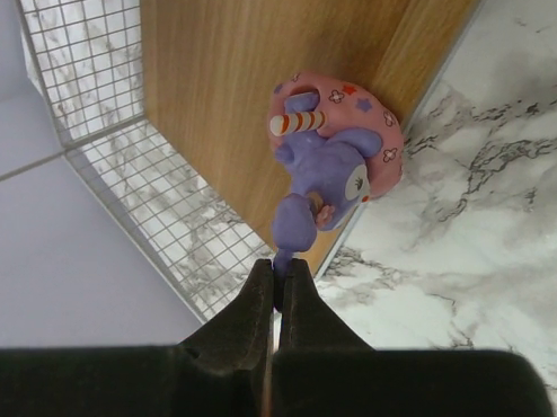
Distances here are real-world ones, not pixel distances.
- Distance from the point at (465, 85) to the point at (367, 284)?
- Just about 6.0 in.
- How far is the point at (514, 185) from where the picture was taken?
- The camera is 6.9 in from the point at (514, 185).
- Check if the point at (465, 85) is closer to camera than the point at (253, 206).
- Yes.
